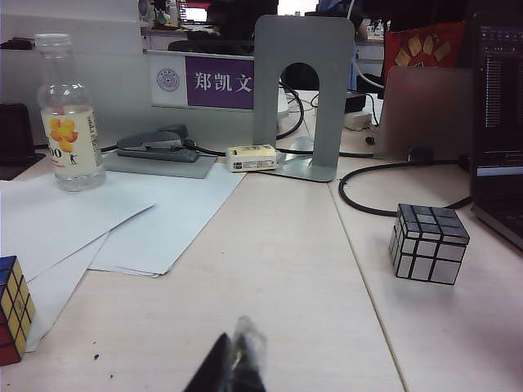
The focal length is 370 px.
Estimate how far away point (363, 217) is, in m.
0.490
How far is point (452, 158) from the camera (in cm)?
69.2
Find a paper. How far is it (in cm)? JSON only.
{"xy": [145, 244], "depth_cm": 41.3}
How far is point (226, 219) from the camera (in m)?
0.472
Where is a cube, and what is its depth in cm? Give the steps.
Pixel: (429, 238)
Opposite edges: (424, 280), (434, 207)
Size in the image = √((434 - 424)² + (280 - 207)²) = 74 px
True size ≈ 7.8 cm
Depth = focal length · true size / size in the image = 370 · 7.8 / 74 = 39.0 cm
